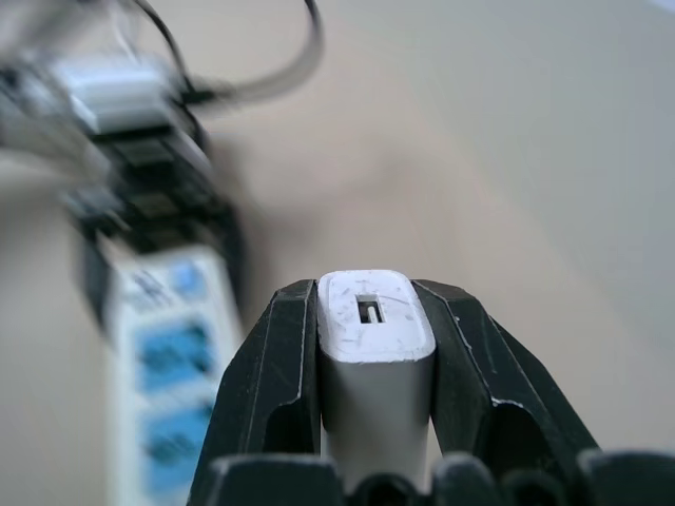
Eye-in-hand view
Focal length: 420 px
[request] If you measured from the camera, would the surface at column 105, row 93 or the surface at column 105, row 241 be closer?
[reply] The nearer one is the surface at column 105, row 93.
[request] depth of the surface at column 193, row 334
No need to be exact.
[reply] Around 20cm.
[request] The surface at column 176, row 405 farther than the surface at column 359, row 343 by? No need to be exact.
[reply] About 10cm.
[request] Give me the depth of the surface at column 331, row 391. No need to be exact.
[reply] Somewhere near 7cm.
